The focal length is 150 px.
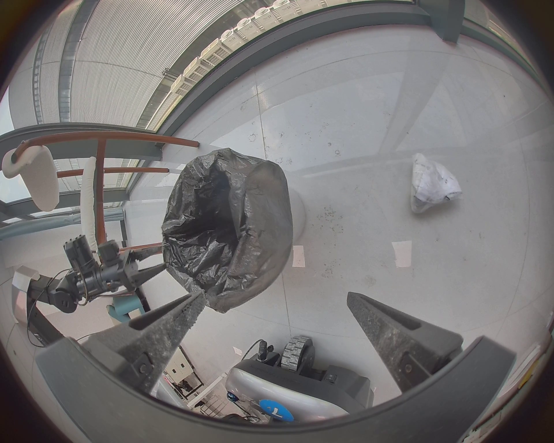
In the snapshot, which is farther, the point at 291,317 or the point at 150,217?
the point at 150,217

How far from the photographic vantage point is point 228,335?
64.5 cm

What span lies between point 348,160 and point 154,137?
24.04 inches

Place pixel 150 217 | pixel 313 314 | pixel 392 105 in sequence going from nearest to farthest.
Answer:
pixel 392 105 → pixel 313 314 → pixel 150 217

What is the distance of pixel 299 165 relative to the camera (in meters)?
0.360

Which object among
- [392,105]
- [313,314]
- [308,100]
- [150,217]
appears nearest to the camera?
[392,105]

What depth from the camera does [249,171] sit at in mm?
166

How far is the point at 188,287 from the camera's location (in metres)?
0.220

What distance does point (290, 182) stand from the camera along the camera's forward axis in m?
0.379

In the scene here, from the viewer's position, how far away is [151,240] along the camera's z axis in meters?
1.031

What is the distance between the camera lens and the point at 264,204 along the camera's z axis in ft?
0.559

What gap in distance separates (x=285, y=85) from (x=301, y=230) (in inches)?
16.49

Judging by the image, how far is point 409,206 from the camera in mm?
250

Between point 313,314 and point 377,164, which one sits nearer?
point 377,164

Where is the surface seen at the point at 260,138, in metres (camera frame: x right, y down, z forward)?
(-0.045, -0.246, 0.403)

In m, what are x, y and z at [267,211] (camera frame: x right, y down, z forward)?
(-0.010, -0.012, 0.171)

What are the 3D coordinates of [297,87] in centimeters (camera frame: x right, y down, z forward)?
(5.9, -37.0, 32.2)

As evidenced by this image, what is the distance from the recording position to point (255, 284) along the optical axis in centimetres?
17.3

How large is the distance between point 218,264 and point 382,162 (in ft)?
1.286

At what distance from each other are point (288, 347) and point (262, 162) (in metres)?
0.488

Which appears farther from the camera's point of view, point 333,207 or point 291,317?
point 291,317

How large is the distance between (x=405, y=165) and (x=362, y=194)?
115 millimetres

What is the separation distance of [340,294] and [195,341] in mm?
1281
